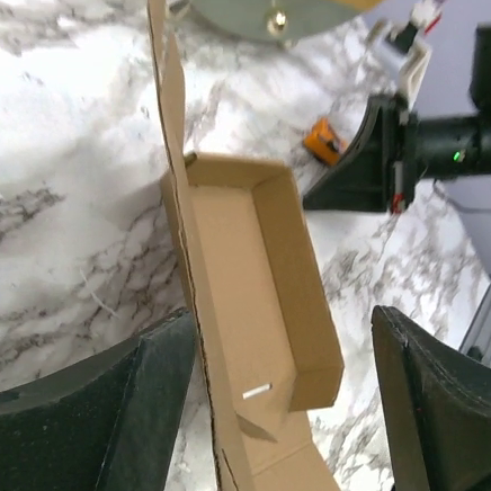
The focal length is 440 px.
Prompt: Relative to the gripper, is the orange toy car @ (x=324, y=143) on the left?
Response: No.

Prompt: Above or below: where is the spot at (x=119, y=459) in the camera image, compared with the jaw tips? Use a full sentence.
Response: In the camera image, the spot at (x=119, y=459) is below the jaw tips.

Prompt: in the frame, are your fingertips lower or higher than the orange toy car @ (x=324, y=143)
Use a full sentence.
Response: The fingertips are lower in the frame.

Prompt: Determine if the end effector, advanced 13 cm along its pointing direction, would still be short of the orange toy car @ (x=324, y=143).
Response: Yes.

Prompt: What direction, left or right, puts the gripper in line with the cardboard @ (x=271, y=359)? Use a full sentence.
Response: To reach the cardboard @ (x=271, y=359), the hand has to go left.

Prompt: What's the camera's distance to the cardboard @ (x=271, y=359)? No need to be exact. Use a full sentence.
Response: The cardboard @ (x=271, y=359) sits 37 cm from the camera.

